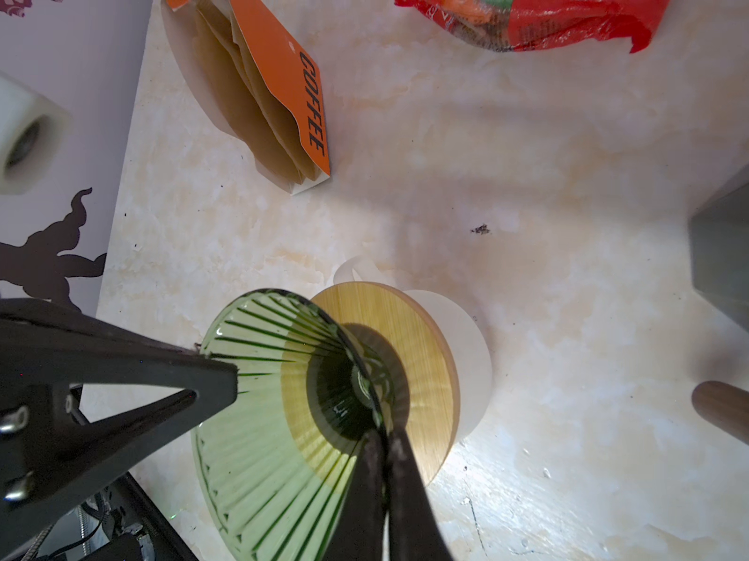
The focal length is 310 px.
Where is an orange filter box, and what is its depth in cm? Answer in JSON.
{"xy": [252, 76], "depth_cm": 22.7}
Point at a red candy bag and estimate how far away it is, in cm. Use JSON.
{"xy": [495, 24], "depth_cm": 19.2}
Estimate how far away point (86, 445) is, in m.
0.120
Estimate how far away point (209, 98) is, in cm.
23.5
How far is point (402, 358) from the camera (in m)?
0.142
